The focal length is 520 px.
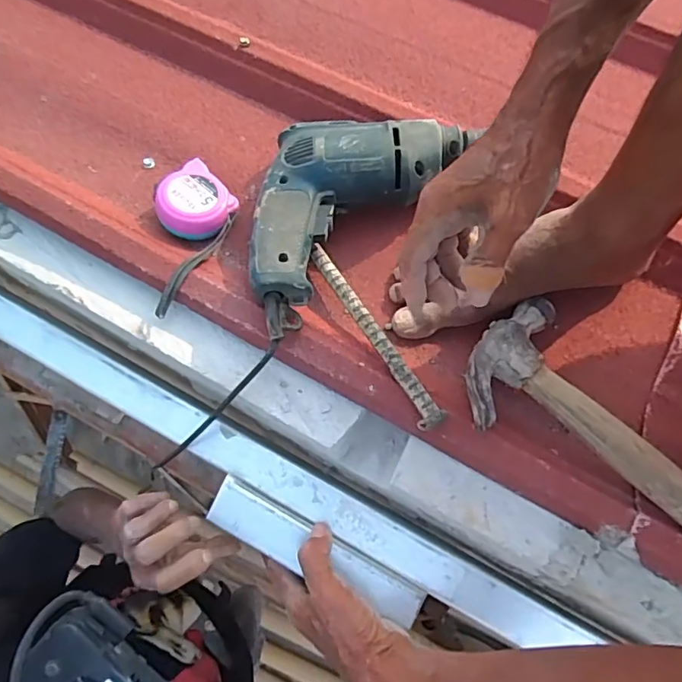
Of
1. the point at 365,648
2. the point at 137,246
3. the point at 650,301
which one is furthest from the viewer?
the point at 650,301

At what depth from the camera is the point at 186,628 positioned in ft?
2.547

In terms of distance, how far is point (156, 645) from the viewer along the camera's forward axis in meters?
0.659

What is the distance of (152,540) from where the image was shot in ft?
1.422

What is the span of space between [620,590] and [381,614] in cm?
17.8

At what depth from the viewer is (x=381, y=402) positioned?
41.6cm

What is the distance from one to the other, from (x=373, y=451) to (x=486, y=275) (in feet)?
0.660

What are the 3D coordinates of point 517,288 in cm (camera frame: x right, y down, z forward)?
(14.9, -4.6, 45.0)

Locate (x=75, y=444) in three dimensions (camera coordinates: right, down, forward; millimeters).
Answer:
(-991, 381, 1894)

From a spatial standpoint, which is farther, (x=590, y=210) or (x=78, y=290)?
(x=78, y=290)

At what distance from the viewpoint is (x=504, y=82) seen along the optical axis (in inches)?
22.14

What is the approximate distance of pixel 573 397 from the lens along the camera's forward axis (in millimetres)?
407

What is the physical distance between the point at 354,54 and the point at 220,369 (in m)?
0.384

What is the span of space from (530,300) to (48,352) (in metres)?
0.448

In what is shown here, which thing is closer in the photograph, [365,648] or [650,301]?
[365,648]

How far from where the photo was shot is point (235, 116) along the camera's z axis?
522mm

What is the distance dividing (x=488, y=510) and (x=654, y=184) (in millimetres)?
260

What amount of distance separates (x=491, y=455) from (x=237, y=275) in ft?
0.847

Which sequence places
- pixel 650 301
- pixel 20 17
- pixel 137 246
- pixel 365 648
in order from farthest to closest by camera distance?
pixel 20 17, pixel 650 301, pixel 137 246, pixel 365 648

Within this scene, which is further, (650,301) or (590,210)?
(650,301)

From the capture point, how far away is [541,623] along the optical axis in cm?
43.7

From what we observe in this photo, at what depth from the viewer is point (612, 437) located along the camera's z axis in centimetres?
40.2

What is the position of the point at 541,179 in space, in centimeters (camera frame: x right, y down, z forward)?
(11.6, -9.5, 30.6)
